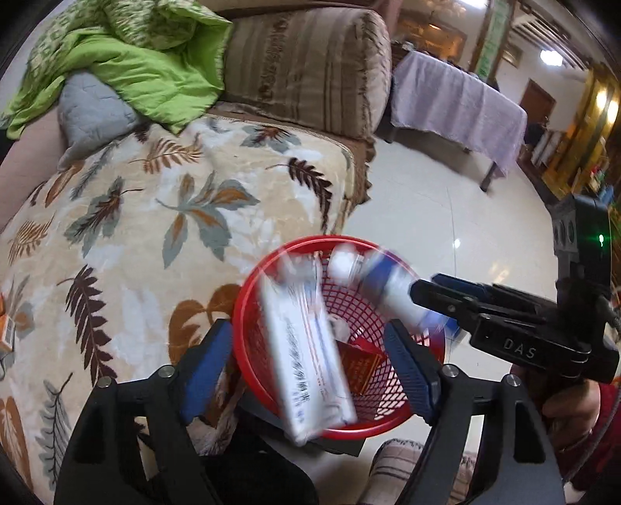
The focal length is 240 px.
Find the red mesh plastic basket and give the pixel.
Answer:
[248,295]

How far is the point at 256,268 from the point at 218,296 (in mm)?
48

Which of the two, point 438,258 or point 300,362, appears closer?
point 300,362

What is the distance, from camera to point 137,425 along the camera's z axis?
0.129 meters

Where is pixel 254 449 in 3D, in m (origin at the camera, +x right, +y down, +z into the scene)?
(-0.108, 0.373, 0.351)

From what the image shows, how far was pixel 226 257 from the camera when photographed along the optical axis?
0.812ft

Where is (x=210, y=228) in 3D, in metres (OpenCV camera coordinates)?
(-0.116, -0.036, 0.263)

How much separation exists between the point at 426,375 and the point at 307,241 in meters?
0.203

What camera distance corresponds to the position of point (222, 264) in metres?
0.242

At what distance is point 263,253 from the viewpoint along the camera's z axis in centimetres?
26.6

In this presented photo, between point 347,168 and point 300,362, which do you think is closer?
point 300,362

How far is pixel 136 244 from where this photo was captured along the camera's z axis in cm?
23.0

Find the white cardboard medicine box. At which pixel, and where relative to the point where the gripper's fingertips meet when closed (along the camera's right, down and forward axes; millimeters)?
(307, 357), offset (-1, 28, 13)

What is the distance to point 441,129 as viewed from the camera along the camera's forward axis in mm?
1329

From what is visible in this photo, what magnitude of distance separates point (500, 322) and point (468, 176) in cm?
195.4

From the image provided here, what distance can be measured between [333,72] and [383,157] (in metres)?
1.117

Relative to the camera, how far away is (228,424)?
0.884ft

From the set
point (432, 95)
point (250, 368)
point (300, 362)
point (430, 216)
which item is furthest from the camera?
point (432, 95)

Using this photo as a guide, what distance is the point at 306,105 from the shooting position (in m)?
0.456
